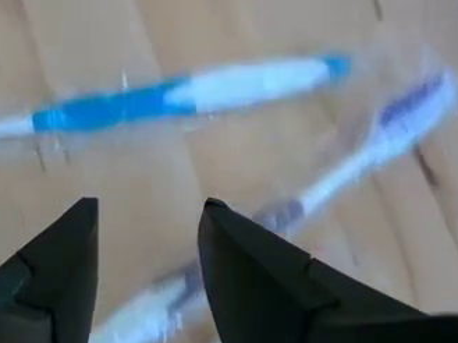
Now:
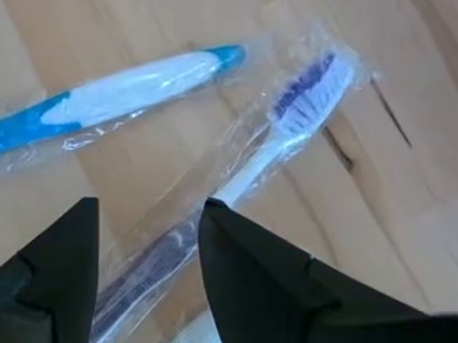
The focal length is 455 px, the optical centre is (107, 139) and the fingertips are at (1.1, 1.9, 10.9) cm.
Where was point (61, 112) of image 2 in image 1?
[181, 95]
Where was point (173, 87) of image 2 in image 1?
[284, 87]
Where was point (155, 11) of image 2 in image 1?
[272, 16]
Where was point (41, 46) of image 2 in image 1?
[162, 32]
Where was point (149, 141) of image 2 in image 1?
[254, 134]
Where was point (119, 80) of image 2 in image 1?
[236, 74]
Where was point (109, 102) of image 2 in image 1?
[224, 93]
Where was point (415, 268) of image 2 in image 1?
out of view
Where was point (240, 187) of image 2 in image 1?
[330, 189]
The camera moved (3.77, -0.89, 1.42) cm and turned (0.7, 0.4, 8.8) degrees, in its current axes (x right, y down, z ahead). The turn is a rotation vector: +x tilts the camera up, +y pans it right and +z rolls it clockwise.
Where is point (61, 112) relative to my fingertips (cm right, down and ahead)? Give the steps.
Match in image 1: (181, 95)
Lens distortion: small
Corrected for the turn = (181, 95) rotated by (-0.7, -0.4, -8.8) degrees = (171, 90)
Shift in x = 171 - 61 = 110 px
Pixels from centre = 171 - 107 = 64 px
Depth = (focal length × move right - pixels from centre × move ahead) / shift = (455 × 3.77 - 64 × 1.42) / 110 = (1715.35 - 90.88) / 110 = 1624.47 / 110 = 14.8 cm
Right of the camera = (x - centre x) × depth / focal length = (61 - 107) × 14.8 / 455 = -1.5 cm
Down from the camera = (y - centre y) × depth / focal length = (112 - 139) × 14.8 / 455 = -0.9 cm
Offset = (right, down, depth) - fingertips = (-1.5, -0.9, 14.8) - (1.1, 1.9, 10.9) = (-2.6, -2.8, 3.9) cm
Would closing now pinch that exact spot? no
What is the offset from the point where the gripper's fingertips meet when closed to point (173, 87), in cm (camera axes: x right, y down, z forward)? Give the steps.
Match in image 1: (284, 87)
Lens distortion: small
Corrected for the turn = (284, 87) rotated by (-0.7, -0.4, -8.8) degrees = (271, 67)
Shift in x = 271 - 173 = 98 px
Pixels from centre = 271 - 107 = 164 px
Depth = (focal length × move right - pixels from centre × move ahead) / shift = (455 × 3.77 - 164 × 1.42) / 98 = (1715.35 - 232.88) / 98 = 1482.47 / 98 = 15.1 cm
Right of the camera = (x - centre x) × depth / focal length = (173 - 107) × 15.1 / 455 = 2.2 cm
Down from the camera = (y - centre y) × depth / focal length = (87 - 139) × 15.1 / 455 = -1.7 cm
Offset = (right, down, depth) - fingertips = (2.2, -1.7, 15.1) - (1.1, 1.9, 10.9) = (1.1, -3.6, 4.2) cm
Would closing now pinch that exact spot? no
